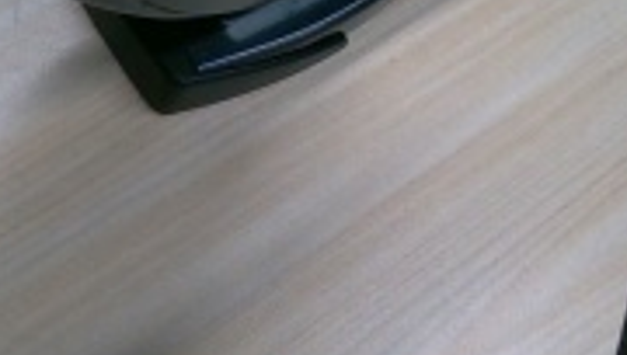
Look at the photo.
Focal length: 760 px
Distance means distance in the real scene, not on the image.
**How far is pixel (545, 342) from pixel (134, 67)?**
Roughly 4.5 inches.

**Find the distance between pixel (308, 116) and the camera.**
Roughly 7.2 inches.

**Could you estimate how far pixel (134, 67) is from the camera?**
Roughly 6.5 inches.

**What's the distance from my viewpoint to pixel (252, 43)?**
Roughly 6.7 inches.

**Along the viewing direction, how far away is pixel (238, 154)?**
Roughly 6.8 inches.

